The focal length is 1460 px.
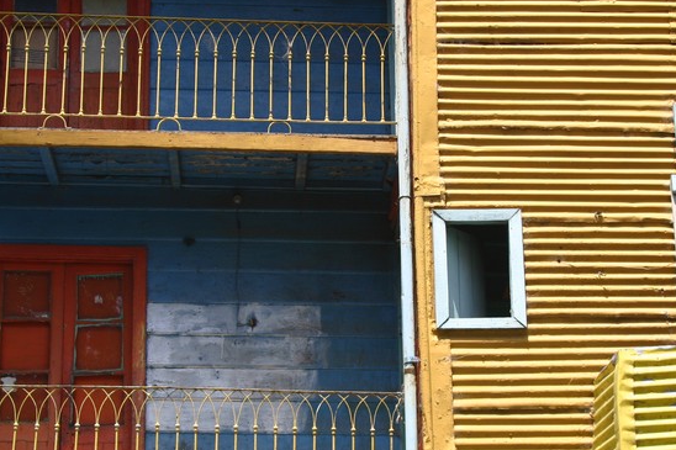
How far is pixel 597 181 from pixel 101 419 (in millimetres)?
4668

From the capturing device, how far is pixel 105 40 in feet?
44.5

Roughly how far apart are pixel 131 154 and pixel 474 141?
296cm

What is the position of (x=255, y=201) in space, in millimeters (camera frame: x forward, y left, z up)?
(13218, 740, 211)

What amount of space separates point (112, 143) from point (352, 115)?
7.91 feet

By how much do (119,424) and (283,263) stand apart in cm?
202

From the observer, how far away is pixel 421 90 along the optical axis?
40.3 ft

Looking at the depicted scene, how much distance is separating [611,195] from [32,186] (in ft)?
16.8

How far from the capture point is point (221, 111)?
1349cm

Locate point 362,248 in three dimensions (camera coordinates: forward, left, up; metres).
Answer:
(13.11, -0.22, -0.21)

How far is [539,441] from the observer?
11.3 meters

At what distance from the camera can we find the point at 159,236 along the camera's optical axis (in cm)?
1306

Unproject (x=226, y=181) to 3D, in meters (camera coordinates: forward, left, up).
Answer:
(13.19, 1.00, 0.39)

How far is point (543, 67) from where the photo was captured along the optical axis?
12410mm

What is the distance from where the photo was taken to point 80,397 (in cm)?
1258

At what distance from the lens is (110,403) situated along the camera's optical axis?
12.6 meters

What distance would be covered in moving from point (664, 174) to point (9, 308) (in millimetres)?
5739

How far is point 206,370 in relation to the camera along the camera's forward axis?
41.5ft
